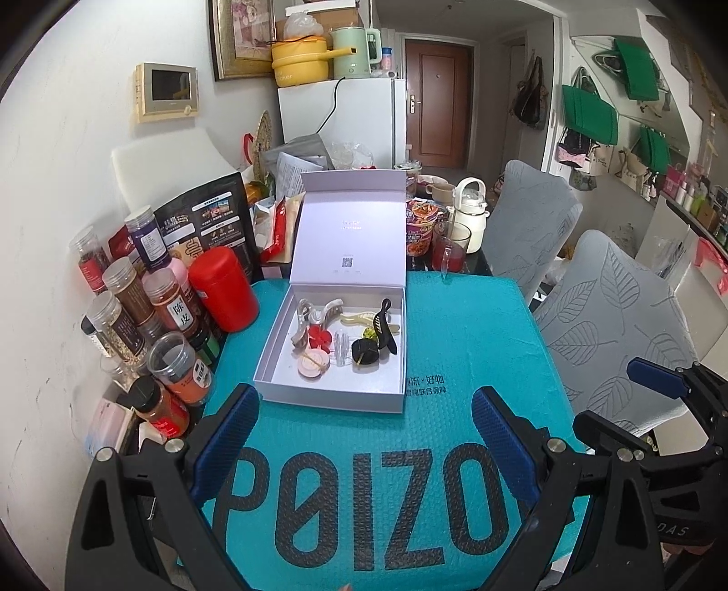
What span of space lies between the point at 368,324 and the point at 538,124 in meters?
2.141

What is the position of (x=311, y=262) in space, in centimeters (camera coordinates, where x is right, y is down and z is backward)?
(-10.1, -9.0, -54.0)

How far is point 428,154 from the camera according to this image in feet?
11.621

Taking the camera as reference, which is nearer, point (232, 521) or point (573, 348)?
point (232, 521)

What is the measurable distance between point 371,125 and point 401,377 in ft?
3.236

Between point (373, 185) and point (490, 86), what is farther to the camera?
point (490, 86)

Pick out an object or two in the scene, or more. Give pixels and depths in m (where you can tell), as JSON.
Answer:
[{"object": "white kettle", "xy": [471, 205], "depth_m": 0.604}, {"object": "teal mat", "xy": [455, 318], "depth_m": 0.525}, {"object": "noodle cup", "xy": [421, 227], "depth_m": 0.628}, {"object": "white box", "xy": [332, 400], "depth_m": 0.388}, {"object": "clear clip", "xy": [341, 348]}, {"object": "black hair clip", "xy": [385, 325], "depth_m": 0.476}]

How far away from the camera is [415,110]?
3.092 meters

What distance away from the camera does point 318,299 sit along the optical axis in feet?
1.817

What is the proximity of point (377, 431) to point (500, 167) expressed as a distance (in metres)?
3.305

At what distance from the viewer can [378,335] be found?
1.560ft

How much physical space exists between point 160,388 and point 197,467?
0.384 m

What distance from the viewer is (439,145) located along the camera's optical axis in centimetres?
342.5

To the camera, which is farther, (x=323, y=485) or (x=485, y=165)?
(x=485, y=165)

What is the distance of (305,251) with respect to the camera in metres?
0.547

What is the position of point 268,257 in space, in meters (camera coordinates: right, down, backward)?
(-0.209, -0.112, -0.592)

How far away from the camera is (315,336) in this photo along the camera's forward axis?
1.548ft

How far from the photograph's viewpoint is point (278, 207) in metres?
0.607
